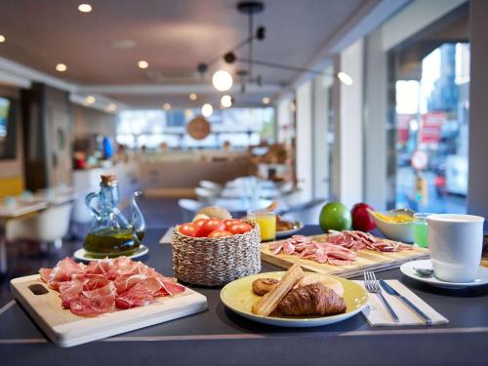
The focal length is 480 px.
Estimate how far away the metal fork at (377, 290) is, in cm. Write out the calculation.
Edges: (366, 271), (394, 321)
Actual size: about 15.7 cm
Size in pixels = sqrt((394 - 366)^2 + (321 - 271)^2) = 57 px
Distance from the camera = focal length * actual size / size in pixels = 480 * 15.7 / 57 = 132.2 cm
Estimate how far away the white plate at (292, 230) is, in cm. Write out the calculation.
Edges: (276, 236), (303, 223)
Actual size: about 13.2 cm
Size in pixels = sqrt((303 - 276)^2 + (236 - 223)^2) = 30 px
Distance from the camera = focal length * actual size / size in pixels = 480 * 13.2 / 30 = 211.2 cm
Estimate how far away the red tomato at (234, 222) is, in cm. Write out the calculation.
Edges: (225, 226), (241, 220)
Actual size: about 5.3 cm
Size in pixels = sqrt((241 - 225)^2 + (226 - 220)^2) = 17 px
Distance from the camera = focal length * actual size / size in pixels = 480 * 5.3 / 17 = 149.6 cm
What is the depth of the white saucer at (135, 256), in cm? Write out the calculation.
Edges: (73, 256), (148, 251)
Actual size: about 28.2 cm
Size in pixels = sqrt((148 - 73)^2 + (256 - 251)^2) = 75 px
Distance from the camera = focal length * actual size / size in pixels = 480 * 28.2 / 75 = 180.5 cm
